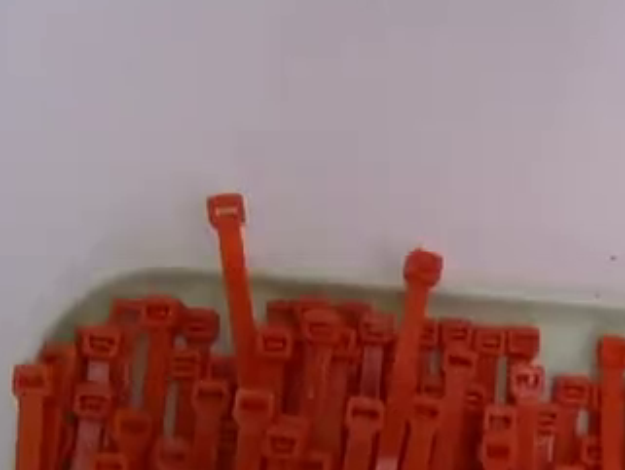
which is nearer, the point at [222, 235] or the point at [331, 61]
the point at [222, 235]
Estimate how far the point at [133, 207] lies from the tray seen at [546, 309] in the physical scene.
12.0 centimeters
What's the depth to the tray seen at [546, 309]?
20.6 centimeters
